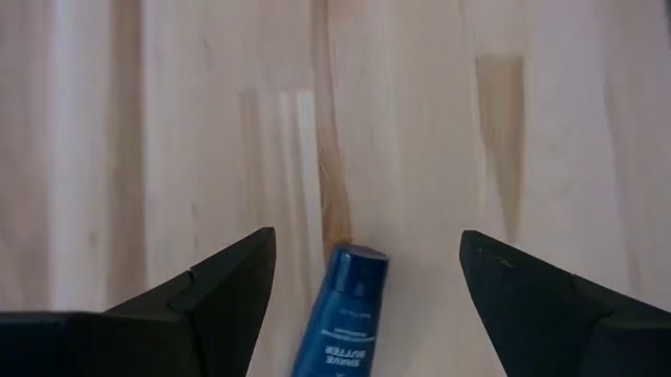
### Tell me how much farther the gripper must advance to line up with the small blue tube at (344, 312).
0.031 meters.

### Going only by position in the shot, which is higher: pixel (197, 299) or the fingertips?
The fingertips.

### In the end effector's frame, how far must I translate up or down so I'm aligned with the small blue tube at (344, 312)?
Down by 0.050 meters.

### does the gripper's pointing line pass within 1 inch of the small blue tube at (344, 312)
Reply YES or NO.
NO.

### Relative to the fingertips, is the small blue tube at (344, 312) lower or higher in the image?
Lower.

